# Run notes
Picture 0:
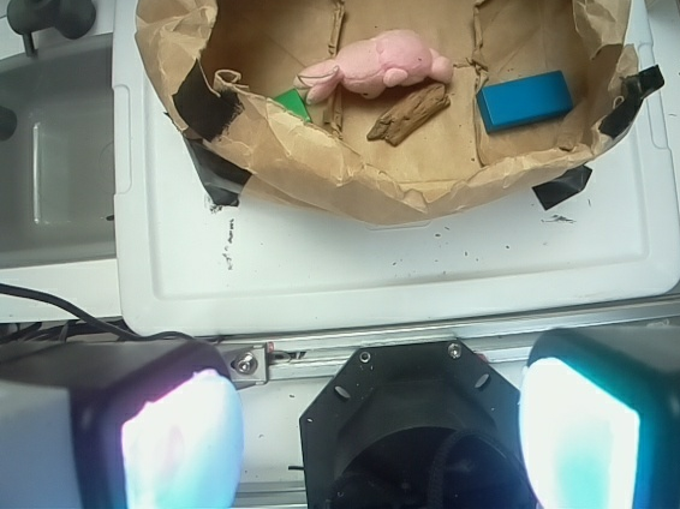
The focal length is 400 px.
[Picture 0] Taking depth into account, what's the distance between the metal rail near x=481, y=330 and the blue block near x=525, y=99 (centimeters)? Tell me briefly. approx 16.3 centimetres
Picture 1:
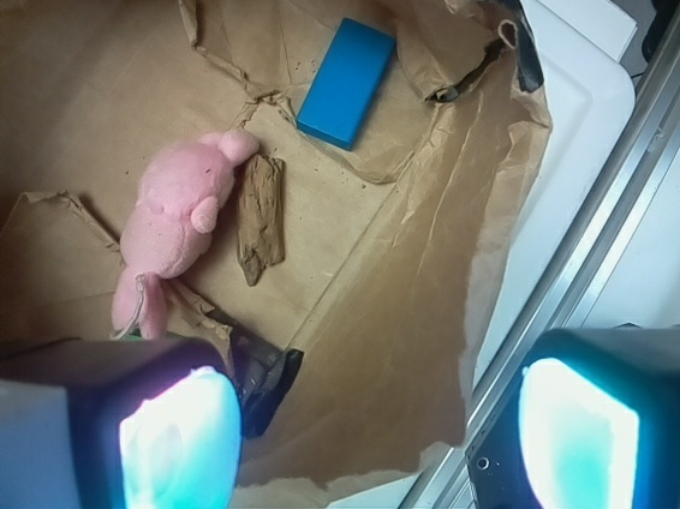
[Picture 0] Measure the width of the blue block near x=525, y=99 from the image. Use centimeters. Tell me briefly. 3.1 centimetres wide.
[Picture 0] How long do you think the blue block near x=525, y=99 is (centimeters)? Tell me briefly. Best guess, 6.4 centimetres.
